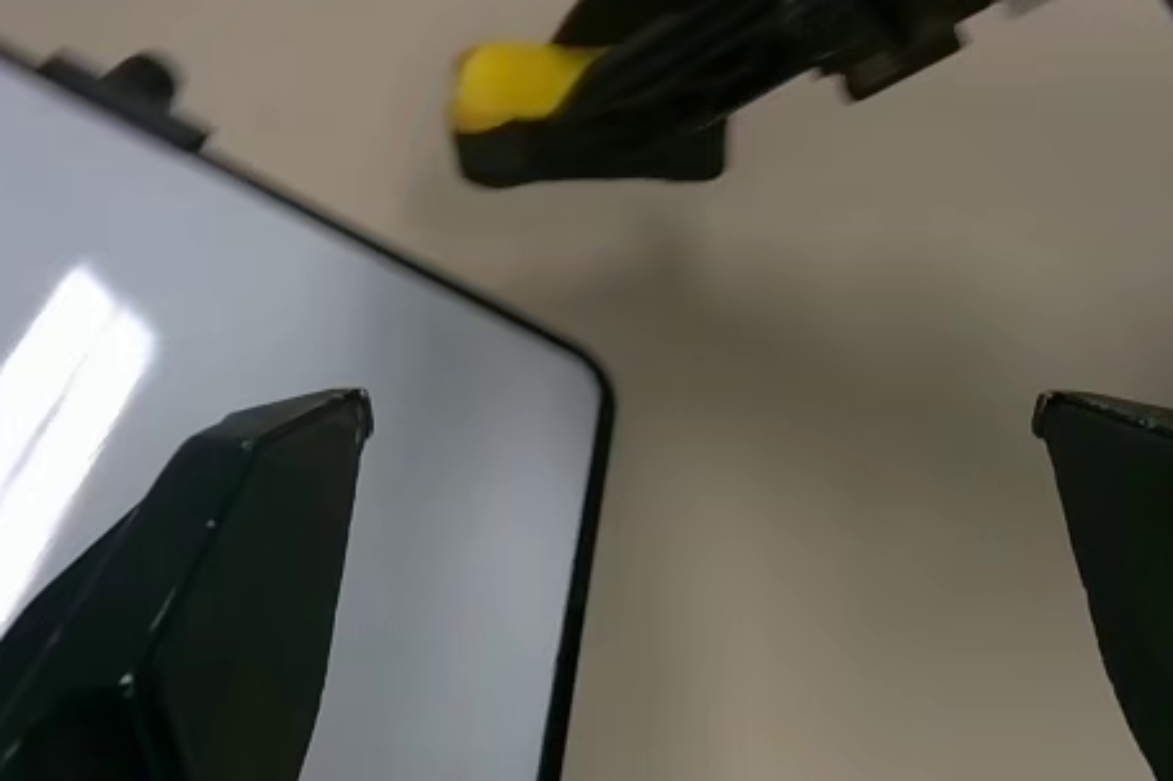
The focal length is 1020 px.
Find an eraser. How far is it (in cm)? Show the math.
Location: (509, 83)
Opposite edges: (452, 88), (573, 88)
Span in the image = 573 - 452 = 121 px
Real span ≈ 2.8 cm
Distance = focal length · real span / span in the image = 1020 · 2.8 / 121 = 23.6 cm
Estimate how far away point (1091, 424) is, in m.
0.095
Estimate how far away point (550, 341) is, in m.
0.242
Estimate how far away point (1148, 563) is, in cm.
8.4
